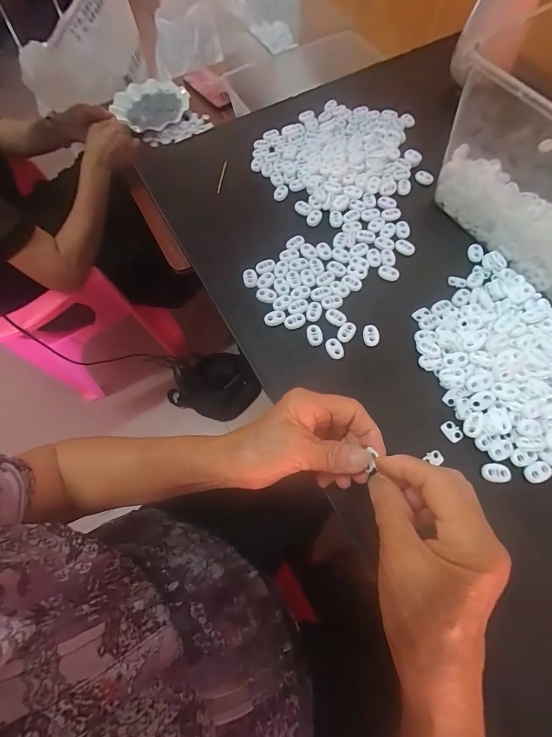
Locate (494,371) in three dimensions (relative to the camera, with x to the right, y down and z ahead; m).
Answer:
(0.199, 0.002, 0.304)

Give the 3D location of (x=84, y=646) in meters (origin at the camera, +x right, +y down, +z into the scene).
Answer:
(-0.120, 0.173, 0.209)

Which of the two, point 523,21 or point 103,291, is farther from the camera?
point 103,291

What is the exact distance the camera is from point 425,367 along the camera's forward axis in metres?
0.324

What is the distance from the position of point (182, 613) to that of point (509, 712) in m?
0.295

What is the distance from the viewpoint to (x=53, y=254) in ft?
1.992

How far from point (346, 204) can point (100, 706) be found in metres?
0.477

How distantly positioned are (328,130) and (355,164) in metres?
0.085

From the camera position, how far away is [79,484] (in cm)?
31.8

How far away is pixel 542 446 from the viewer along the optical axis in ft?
0.947

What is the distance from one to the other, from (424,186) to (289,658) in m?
0.554

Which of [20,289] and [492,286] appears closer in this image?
[492,286]

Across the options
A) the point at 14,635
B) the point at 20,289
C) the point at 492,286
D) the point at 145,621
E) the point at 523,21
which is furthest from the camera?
the point at 20,289

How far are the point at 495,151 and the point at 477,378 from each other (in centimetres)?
28.3

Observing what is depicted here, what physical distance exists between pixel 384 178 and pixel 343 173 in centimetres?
5.1

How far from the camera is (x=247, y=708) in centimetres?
26.3

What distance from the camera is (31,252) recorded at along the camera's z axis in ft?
1.937

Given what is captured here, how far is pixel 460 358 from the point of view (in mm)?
318

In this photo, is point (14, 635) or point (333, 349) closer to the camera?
point (14, 635)

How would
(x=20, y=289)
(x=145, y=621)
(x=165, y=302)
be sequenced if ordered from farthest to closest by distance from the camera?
(x=165, y=302) > (x=20, y=289) > (x=145, y=621)

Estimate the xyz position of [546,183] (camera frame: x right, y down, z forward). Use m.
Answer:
(0.319, -0.218, 0.393)

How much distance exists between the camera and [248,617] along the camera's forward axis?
0.320 metres

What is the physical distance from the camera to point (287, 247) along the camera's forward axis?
37.9cm
